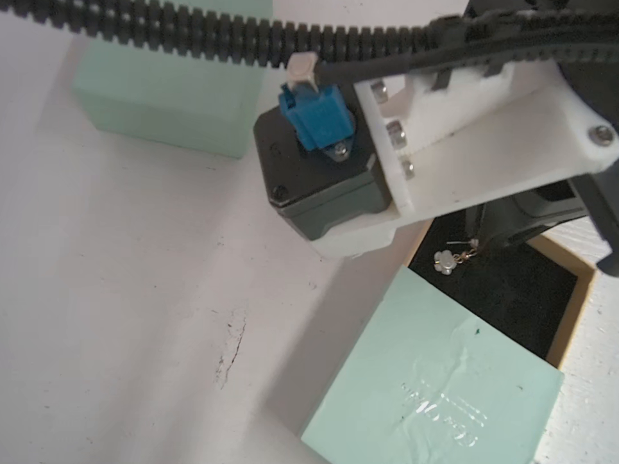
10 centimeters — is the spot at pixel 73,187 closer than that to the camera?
no

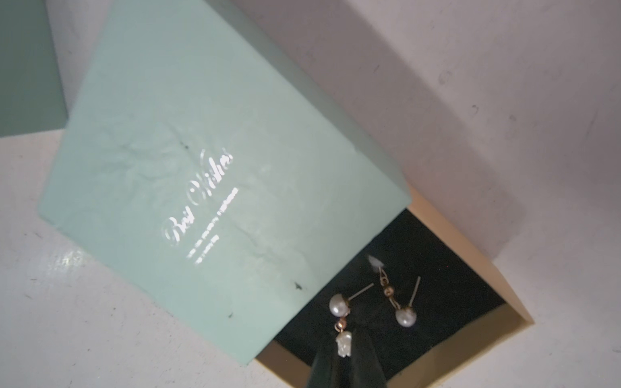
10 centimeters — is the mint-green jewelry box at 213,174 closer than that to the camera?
yes

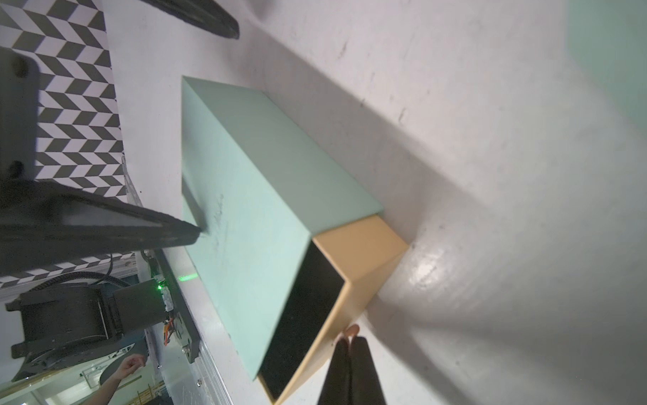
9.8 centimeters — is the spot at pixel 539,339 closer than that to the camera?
yes

